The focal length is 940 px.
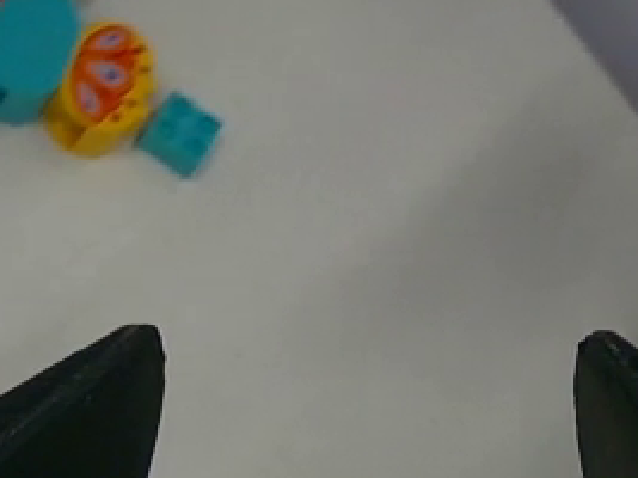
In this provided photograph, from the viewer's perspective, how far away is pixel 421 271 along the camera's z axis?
1.811ft

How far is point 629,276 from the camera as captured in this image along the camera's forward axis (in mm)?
645

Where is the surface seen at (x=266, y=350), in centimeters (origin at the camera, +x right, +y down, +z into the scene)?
(-2.6, 5.7, 48.4)

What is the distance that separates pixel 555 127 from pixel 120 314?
1.163 feet

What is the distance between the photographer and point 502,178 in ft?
2.015

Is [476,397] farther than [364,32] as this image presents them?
No

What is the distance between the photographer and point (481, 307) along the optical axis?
1.858 ft

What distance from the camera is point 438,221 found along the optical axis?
573 mm

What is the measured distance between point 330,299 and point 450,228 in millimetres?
105

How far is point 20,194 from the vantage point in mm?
449

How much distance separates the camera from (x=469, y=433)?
0.528 metres

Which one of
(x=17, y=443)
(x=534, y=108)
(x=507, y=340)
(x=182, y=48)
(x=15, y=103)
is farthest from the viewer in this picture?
(x=534, y=108)

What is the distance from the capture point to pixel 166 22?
52.5 cm

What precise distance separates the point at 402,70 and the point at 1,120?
259 mm

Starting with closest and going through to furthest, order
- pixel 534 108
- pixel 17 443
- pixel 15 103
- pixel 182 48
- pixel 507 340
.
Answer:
pixel 17 443 → pixel 15 103 → pixel 182 48 → pixel 507 340 → pixel 534 108

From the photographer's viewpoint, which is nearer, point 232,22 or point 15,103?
point 15,103

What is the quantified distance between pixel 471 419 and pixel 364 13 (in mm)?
266

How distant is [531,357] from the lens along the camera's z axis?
1.878 ft

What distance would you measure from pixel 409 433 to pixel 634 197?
286 millimetres

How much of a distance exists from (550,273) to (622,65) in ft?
0.833

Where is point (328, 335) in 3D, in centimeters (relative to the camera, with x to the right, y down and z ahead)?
(0.6, 5.2, 50.5)

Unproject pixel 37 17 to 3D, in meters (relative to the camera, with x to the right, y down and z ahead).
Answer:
(-0.131, -0.104, 0.449)
